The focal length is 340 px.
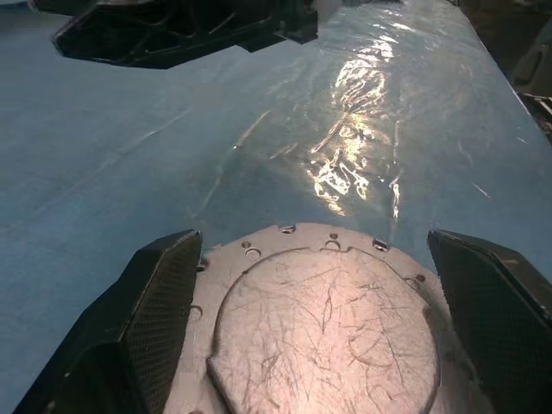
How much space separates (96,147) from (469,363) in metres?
0.24

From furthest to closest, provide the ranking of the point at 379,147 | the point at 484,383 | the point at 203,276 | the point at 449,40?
the point at 449,40
the point at 379,147
the point at 203,276
the point at 484,383

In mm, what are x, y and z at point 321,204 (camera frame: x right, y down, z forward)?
(26, -3, 197)

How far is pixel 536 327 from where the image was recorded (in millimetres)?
61

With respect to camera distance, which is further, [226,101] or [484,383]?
[226,101]

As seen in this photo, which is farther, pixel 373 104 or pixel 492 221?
pixel 373 104

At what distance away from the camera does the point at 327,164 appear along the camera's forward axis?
0.23 metres

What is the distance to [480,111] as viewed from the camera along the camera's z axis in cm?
31.6

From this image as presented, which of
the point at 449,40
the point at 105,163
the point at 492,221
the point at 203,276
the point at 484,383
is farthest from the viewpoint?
the point at 449,40

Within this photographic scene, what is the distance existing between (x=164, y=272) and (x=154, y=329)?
0.01 m

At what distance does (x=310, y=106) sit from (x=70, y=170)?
0.631ft

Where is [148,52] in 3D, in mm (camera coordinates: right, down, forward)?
(-39, -48, 103)

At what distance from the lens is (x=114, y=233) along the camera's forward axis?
0.555 ft

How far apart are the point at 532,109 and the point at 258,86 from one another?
0.886 feet

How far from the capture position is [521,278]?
6.7 cm

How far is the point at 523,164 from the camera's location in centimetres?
24.7

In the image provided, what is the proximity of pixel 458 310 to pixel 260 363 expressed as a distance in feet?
0.17

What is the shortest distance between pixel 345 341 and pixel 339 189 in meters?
0.14

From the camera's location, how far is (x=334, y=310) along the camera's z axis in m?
0.09

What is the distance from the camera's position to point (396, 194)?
0.21 meters

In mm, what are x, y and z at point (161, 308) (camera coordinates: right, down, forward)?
(-25, 21, 72)

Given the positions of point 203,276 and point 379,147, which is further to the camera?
point 379,147

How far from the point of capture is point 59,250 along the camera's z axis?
159 mm
